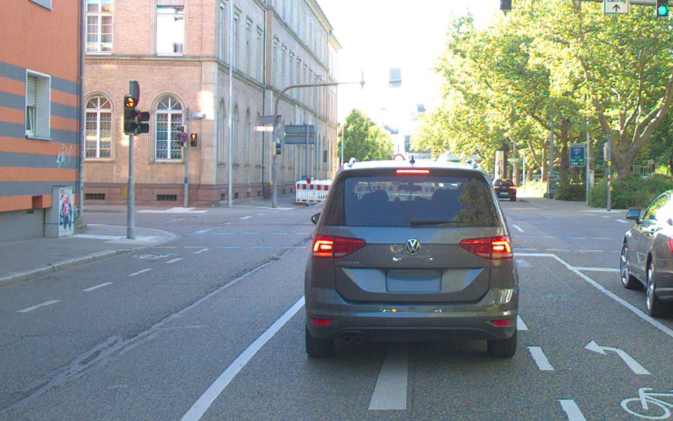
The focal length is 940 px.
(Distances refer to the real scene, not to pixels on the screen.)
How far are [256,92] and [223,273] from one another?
117 feet

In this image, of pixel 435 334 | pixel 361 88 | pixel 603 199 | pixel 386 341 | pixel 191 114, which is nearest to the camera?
pixel 435 334

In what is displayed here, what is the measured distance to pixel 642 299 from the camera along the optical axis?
11711 mm

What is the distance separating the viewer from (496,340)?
7.68 metres

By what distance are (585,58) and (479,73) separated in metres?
19.9

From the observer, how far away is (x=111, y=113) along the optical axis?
1614 inches

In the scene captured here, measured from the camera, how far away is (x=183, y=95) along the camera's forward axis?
4038 centimetres

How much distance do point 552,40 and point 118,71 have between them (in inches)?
780

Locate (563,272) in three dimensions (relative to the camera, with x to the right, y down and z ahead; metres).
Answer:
(3.63, 0.95, 14.91)

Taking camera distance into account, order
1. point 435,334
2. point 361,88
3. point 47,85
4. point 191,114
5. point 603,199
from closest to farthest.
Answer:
point 435,334 < point 47,85 < point 191,114 < point 361,88 < point 603,199

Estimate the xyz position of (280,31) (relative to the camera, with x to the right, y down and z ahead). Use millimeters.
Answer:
(-3290, -10082, 56177)

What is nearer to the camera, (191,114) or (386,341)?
(386,341)

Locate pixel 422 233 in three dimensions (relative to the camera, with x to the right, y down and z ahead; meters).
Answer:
(0.66, 0.17, 7.26)

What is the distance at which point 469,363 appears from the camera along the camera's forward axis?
7539mm

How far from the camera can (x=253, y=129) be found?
43.8 m

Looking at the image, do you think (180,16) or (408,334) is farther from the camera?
(180,16)

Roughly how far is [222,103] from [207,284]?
29674 mm

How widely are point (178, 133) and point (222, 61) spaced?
4.34m

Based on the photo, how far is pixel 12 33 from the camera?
768 inches

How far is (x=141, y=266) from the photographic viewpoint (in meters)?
16.3

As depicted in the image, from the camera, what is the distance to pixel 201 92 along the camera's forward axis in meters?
40.3

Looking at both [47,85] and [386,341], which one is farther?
[47,85]

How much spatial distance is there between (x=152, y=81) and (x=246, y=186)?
8542 millimetres
